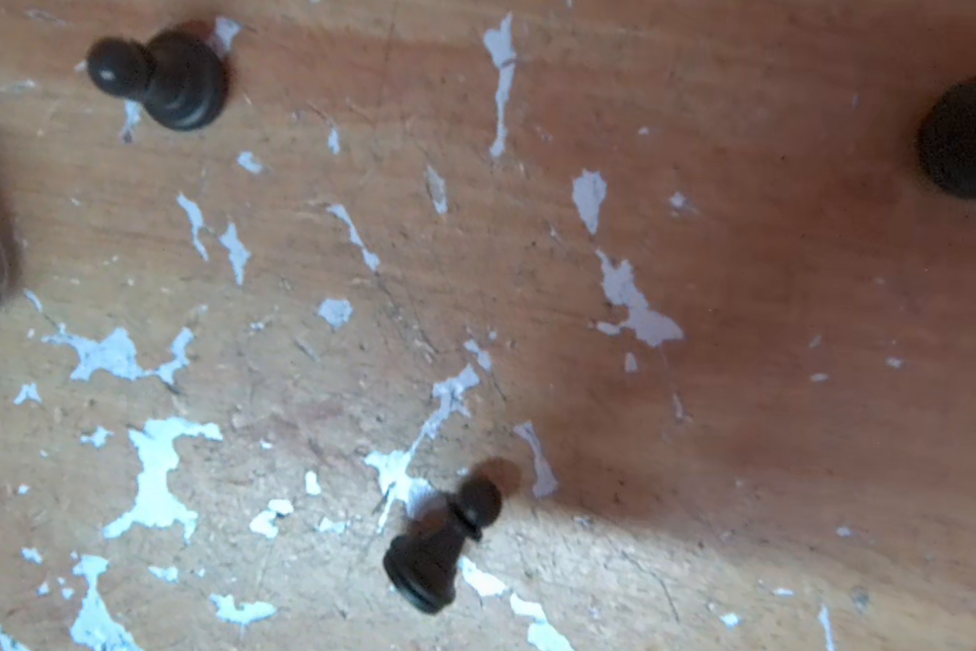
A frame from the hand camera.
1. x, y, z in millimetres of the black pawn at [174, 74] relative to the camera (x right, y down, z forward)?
(-53, -41, 113)
